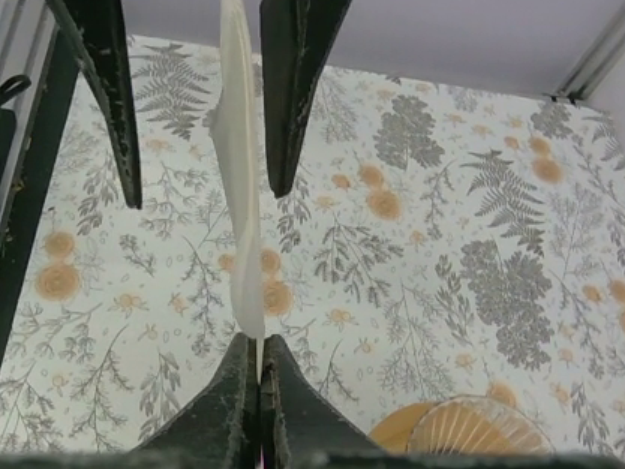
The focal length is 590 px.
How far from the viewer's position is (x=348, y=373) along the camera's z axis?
0.544 metres

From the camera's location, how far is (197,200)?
61.3 centimetres

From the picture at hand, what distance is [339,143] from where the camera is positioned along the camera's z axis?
0.707 metres

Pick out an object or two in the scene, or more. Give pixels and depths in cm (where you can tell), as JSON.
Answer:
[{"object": "edge-on filter", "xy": [237, 143]}, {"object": "dripper", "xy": [465, 427], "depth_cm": 38.6}]

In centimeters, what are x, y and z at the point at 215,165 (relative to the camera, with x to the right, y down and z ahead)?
(-10.7, -7.5, 64.4)

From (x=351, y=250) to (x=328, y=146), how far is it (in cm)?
14.4

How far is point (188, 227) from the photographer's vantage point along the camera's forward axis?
59.2cm

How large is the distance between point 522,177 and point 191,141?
40.4 cm

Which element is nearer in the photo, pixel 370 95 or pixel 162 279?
pixel 162 279

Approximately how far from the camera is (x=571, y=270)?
2.241 ft

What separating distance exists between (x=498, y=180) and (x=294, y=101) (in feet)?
1.994

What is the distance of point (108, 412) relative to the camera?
0.471 meters

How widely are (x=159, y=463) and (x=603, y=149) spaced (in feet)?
2.897

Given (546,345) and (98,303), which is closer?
(98,303)

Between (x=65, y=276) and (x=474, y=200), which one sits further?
(x=474, y=200)

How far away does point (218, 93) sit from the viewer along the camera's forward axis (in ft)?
2.305

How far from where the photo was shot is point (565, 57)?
87.7 cm

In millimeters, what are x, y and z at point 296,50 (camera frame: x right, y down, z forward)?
(-5, -50, 165)
